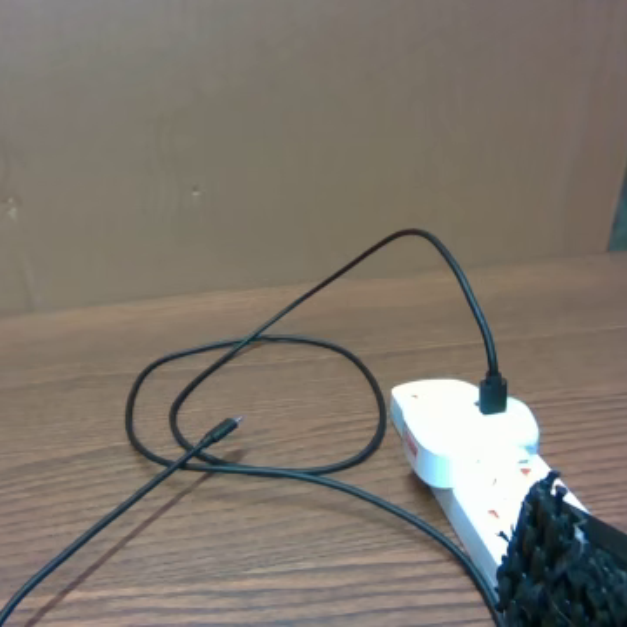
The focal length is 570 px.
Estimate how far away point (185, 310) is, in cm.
59.6
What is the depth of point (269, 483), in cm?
35.5
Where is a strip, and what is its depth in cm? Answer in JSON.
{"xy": [476, 443], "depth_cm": 29.6}
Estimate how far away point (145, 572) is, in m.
0.30
